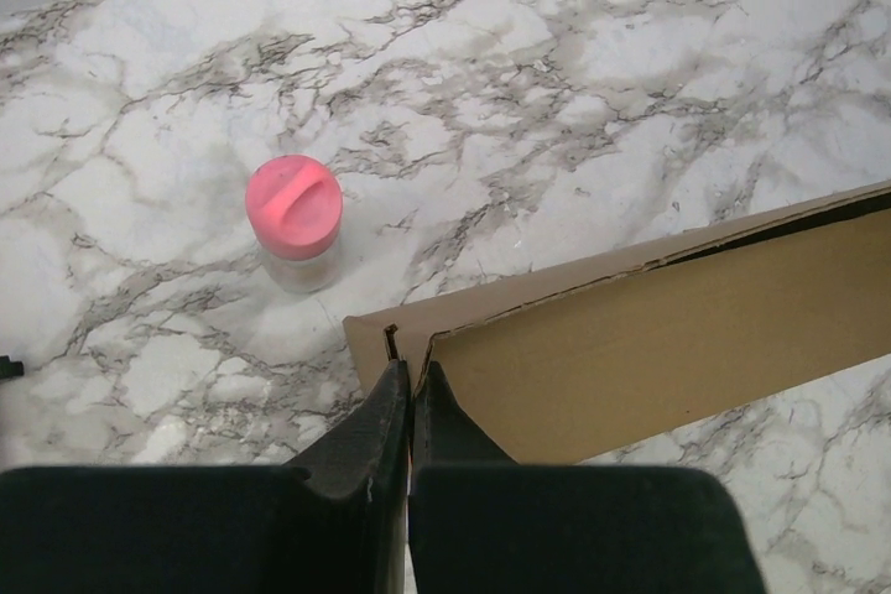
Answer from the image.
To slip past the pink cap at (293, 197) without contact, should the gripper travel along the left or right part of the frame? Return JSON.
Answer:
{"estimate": "right"}
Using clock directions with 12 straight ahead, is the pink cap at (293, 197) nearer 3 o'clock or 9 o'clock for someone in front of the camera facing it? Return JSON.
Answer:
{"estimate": "3 o'clock"}
